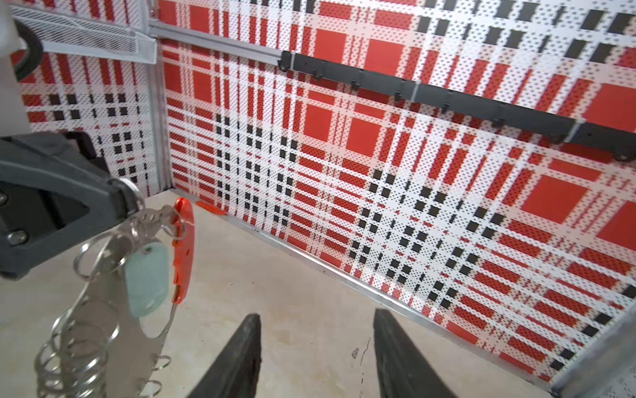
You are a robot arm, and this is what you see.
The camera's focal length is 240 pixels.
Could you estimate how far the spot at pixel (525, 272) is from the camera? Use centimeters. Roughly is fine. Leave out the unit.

50

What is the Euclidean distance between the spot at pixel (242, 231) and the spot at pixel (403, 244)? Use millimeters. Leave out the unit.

449

